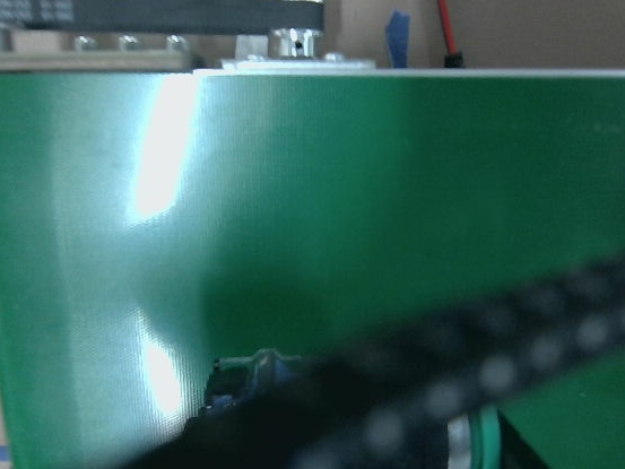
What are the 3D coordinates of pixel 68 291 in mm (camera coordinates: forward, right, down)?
(171, -81, 19)

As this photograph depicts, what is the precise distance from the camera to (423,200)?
16.7 centimetres

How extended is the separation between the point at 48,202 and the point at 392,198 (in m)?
0.109

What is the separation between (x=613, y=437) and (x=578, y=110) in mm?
122

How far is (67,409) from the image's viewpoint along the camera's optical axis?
18.2 cm

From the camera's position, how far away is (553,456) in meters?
0.197

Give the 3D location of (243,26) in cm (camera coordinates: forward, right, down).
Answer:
(17.7, -2.3, -7.0)

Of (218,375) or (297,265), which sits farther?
(297,265)

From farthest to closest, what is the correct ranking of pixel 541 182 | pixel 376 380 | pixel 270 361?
1. pixel 541 182
2. pixel 270 361
3. pixel 376 380

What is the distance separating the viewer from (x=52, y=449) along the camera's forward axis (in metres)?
0.186

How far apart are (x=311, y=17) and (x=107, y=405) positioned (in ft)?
0.501

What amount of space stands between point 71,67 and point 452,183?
12.0 cm

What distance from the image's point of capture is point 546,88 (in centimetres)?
16.0

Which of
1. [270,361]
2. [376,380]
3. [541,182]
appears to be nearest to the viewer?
[376,380]

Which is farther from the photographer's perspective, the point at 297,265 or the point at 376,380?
the point at 297,265

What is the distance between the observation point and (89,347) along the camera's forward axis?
6.92 inches

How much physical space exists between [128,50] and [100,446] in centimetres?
13.7

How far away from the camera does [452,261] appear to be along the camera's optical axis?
17.3cm

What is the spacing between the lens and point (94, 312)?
0.567 feet

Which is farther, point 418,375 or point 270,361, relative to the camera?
point 270,361

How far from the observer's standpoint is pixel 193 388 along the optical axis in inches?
7.14

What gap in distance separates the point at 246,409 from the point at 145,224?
0.251ft

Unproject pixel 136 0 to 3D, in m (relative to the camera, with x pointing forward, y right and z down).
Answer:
(0.165, -0.056, -0.074)
